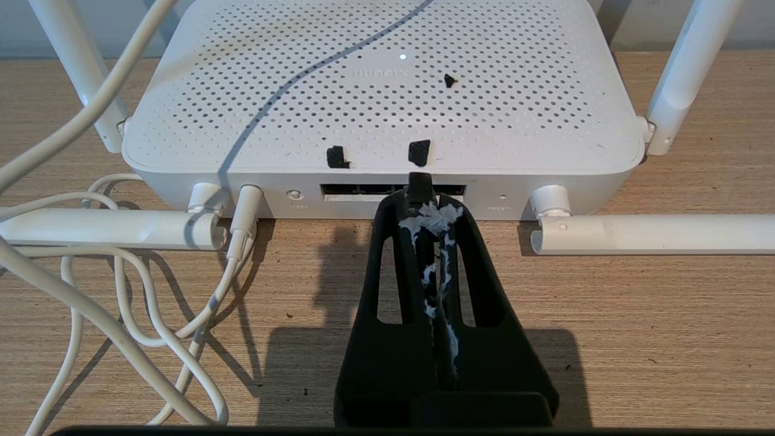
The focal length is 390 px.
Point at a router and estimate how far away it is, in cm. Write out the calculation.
Pixel: (305, 89)
Edge pixels: (136, 109), (633, 109)
Size in pixels = 633 − 136 = 497 px
Real size ≈ 19.3 cm
Depth = focal length × real size / size in pixels = 390 × 19.3 / 497 = 15.1 cm
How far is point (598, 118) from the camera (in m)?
0.146
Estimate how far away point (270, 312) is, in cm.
15.0
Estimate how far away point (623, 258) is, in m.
0.155
